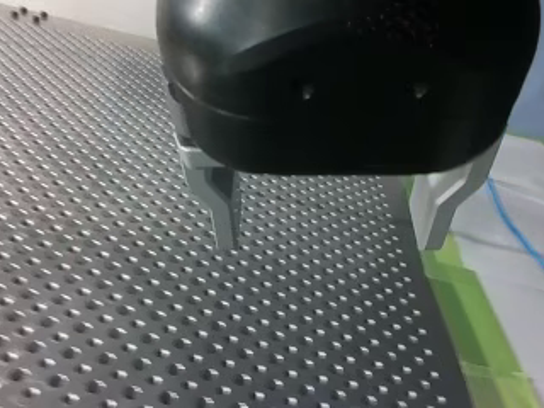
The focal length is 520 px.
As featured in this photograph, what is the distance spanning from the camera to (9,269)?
348mm

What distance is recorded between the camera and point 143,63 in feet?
2.367

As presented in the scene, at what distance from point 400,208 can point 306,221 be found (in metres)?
0.122

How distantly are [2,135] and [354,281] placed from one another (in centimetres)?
34.2

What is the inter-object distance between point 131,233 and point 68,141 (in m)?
0.150

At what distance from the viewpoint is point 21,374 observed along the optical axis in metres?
0.281

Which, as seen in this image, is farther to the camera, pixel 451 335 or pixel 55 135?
pixel 55 135

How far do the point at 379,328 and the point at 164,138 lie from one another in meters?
0.306

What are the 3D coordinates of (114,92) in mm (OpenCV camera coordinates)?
(-184, -131, 619)

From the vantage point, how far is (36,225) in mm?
387

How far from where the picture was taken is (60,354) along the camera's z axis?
0.297 metres

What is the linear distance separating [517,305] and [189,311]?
28.5 centimetres

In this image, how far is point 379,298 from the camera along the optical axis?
0.406 metres

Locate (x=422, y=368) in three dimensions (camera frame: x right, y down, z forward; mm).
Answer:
(103, 113, 349)

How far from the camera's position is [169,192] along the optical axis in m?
0.462

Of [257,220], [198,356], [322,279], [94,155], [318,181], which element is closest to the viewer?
[198,356]

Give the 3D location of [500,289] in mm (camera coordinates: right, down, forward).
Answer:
(205, 77, 455)

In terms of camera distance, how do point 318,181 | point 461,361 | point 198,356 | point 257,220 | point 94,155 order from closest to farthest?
1. point 198,356
2. point 461,361
3. point 257,220
4. point 94,155
5. point 318,181

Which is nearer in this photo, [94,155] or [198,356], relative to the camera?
[198,356]

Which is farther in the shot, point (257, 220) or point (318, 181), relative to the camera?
point (318, 181)

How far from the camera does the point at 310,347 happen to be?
34.3 cm

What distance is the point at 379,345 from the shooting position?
35.8 centimetres

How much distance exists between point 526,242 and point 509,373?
0.749ft
